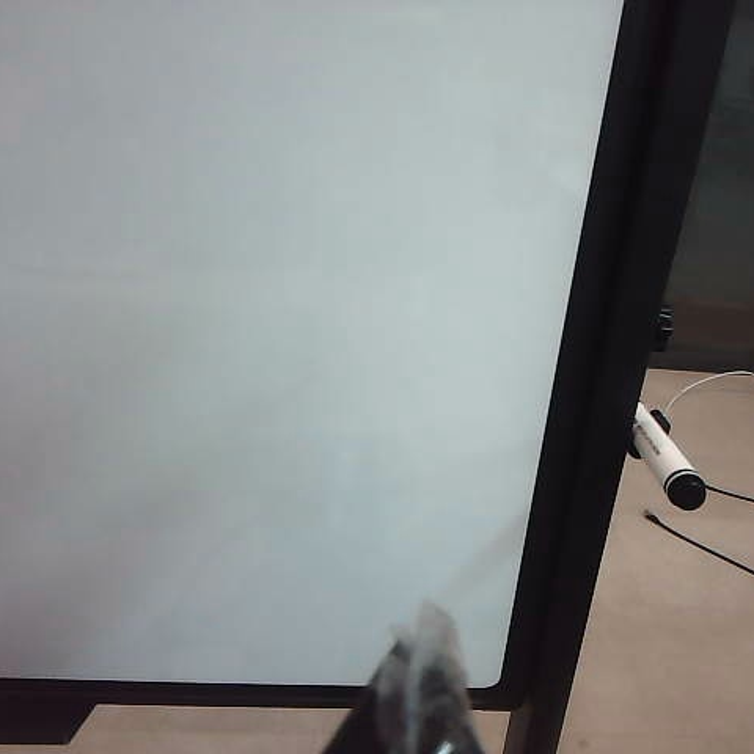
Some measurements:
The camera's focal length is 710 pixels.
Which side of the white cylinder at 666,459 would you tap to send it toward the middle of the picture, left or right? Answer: right
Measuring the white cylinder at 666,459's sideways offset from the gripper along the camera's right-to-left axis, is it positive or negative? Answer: negative
